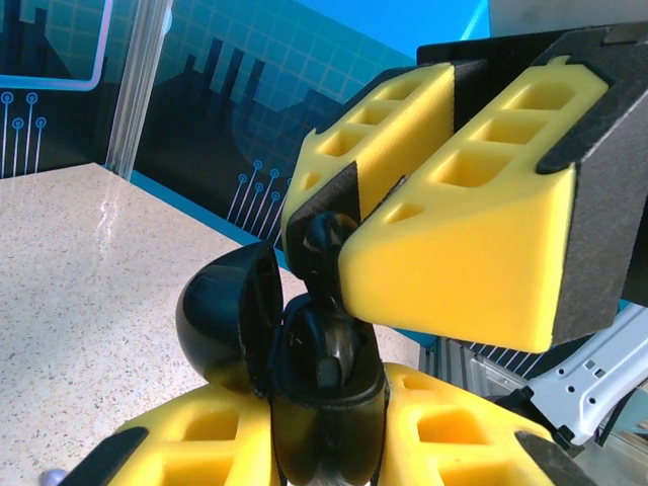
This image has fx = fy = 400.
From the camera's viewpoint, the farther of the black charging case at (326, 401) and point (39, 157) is point (39, 157).
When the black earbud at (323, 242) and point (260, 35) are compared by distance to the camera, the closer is the black earbud at (323, 242).
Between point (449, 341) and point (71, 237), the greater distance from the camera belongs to point (449, 341).
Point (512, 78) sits 109 mm from the camera.
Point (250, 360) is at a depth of 65 mm.
